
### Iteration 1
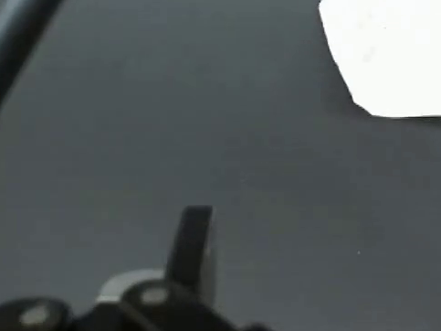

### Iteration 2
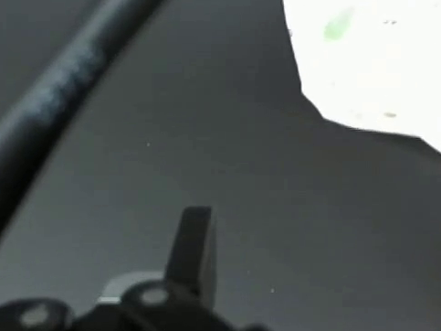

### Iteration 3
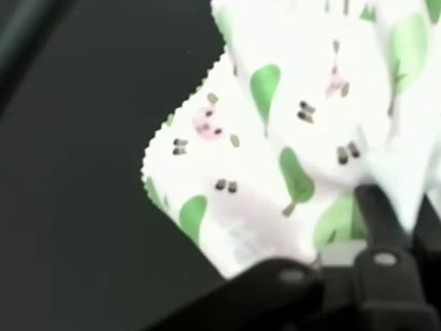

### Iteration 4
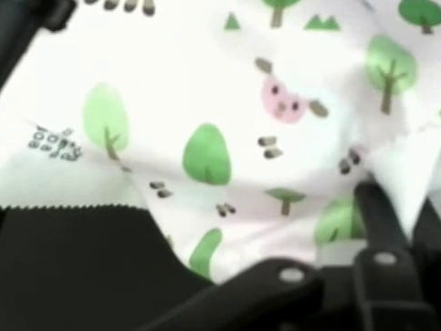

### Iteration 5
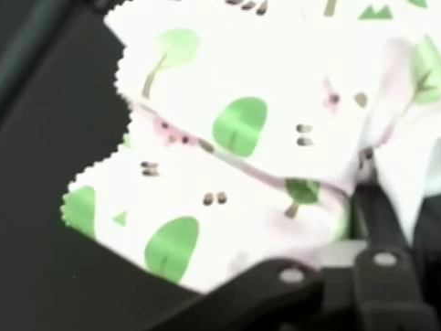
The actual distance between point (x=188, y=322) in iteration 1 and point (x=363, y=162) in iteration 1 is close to 412 mm.
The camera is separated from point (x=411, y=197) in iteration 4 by 154 mm.
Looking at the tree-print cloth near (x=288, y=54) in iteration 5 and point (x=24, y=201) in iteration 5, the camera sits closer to the tree-print cloth near (x=288, y=54) in iteration 5.
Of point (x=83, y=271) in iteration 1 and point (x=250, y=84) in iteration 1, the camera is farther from point (x=83, y=271) in iteration 1.
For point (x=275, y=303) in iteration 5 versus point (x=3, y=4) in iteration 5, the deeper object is point (x=3, y=4) in iteration 5.
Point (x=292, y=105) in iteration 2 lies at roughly 352 mm from the camera.
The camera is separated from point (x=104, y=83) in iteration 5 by 399 mm.
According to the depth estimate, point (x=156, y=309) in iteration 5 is 414 mm from the camera.
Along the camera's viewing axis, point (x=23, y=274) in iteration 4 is 427 mm out.
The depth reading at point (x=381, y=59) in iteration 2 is 328 mm.
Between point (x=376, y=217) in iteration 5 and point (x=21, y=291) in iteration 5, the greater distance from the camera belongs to point (x=21, y=291) in iteration 5.
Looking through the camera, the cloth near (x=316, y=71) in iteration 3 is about 176 mm away.
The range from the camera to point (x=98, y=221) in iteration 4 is 416 mm.
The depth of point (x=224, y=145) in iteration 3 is 189 mm.
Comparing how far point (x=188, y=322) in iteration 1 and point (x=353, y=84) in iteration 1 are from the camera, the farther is point (x=353, y=84) in iteration 1.
